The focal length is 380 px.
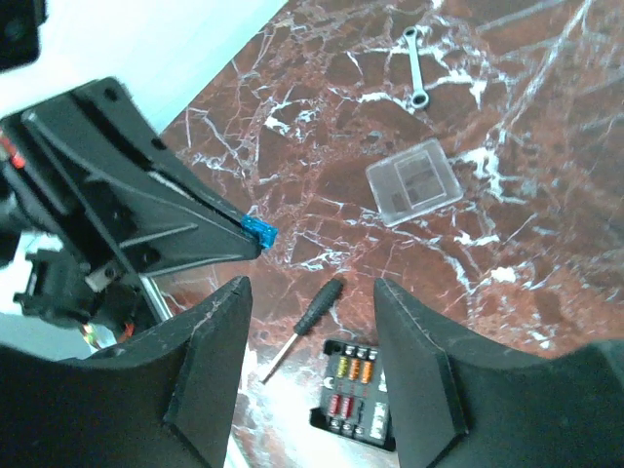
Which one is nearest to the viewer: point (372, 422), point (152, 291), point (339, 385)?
point (372, 422)

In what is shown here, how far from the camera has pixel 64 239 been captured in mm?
205

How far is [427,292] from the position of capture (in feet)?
1.281

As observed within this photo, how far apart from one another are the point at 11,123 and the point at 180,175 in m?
0.076

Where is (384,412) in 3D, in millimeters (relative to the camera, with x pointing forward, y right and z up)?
(341, 63, -157)

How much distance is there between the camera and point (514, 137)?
1.351 feet

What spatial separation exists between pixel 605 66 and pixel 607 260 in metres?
0.215

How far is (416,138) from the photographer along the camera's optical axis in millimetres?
461

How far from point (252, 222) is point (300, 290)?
10.28 inches

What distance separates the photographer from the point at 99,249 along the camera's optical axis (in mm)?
219

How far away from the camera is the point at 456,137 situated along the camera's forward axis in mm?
440

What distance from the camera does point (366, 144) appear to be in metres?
0.489

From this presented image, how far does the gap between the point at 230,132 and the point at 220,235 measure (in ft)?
1.472

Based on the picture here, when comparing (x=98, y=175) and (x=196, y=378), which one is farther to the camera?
(x=98, y=175)

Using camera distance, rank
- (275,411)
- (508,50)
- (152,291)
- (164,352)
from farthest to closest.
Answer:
1. (152,291)
2. (508,50)
3. (275,411)
4. (164,352)

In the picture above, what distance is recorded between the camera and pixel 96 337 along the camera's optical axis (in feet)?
1.768

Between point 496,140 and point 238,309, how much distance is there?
15.39 inches

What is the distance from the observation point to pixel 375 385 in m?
0.353

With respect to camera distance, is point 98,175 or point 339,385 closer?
point 98,175

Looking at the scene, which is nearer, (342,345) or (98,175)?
(98,175)

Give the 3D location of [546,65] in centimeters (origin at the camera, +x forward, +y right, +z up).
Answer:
(42.6, 26.1, 19.3)

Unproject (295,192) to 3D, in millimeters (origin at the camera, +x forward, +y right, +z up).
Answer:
(508, -25, 59)

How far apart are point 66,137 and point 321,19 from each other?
55.1 cm
